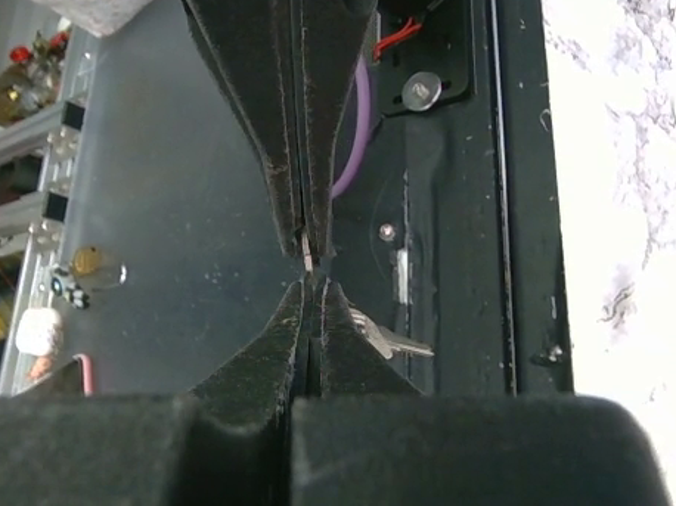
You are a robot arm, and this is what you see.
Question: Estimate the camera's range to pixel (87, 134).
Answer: 67.6 centimetres

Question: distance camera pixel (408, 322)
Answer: 37.0 centimetres

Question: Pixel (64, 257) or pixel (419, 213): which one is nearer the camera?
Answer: pixel (419, 213)

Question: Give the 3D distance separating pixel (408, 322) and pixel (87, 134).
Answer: 49.3 centimetres

